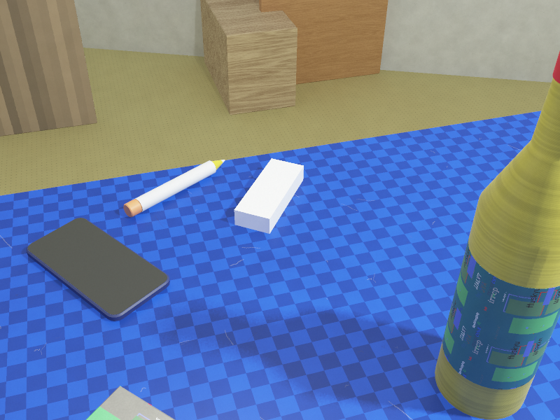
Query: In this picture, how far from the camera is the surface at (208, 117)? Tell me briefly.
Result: Roughly 2584 mm from the viewpoint.
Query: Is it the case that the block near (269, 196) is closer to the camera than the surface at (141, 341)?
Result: no
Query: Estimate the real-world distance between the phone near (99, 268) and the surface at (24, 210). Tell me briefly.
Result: About 151 mm.
